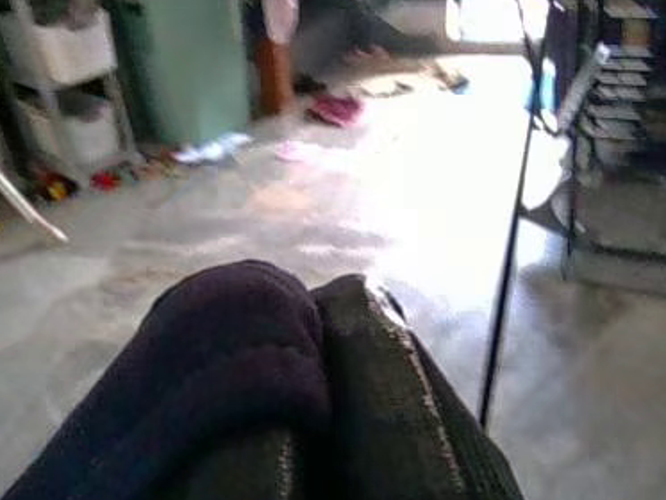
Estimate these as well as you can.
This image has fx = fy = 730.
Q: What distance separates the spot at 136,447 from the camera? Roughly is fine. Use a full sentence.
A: The depth of the spot at 136,447 is 3 inches.
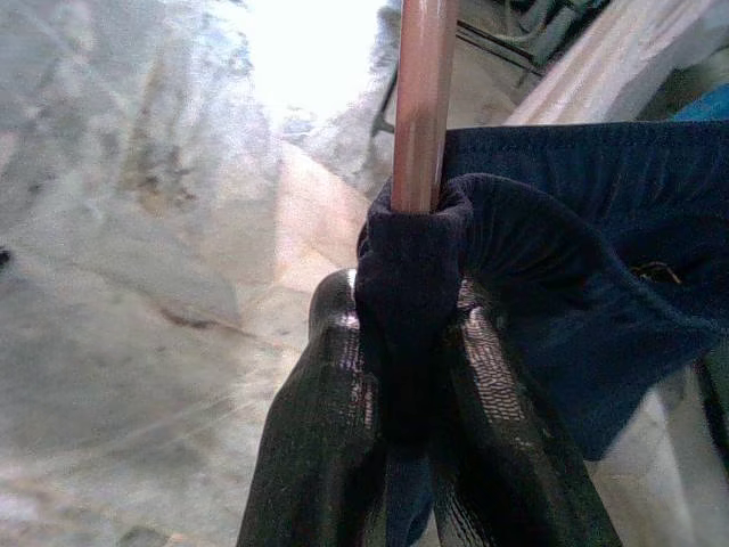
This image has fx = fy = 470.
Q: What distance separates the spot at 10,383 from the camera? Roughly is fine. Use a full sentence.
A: The depth of the spot at 10,383 is 25 inches.
